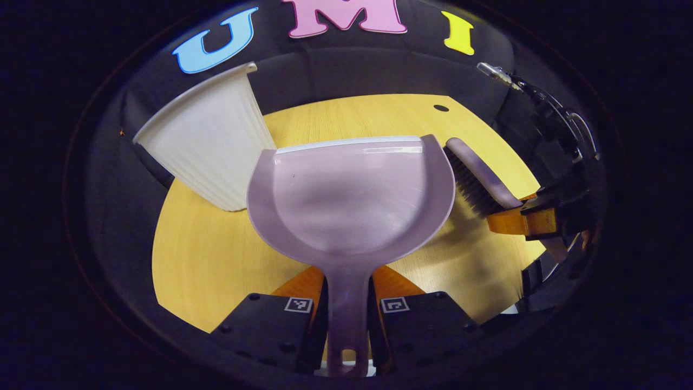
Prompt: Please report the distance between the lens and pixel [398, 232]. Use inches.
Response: About 6.1 inches.

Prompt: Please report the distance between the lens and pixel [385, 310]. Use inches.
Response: About 2.6 inches.

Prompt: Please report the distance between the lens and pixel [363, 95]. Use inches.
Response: About 18.0 inches.

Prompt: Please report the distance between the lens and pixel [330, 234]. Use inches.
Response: About 6.3 inches.

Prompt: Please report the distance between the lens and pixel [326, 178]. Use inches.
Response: About 7.1 inches.

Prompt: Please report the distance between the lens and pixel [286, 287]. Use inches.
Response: About 3.7 inches.

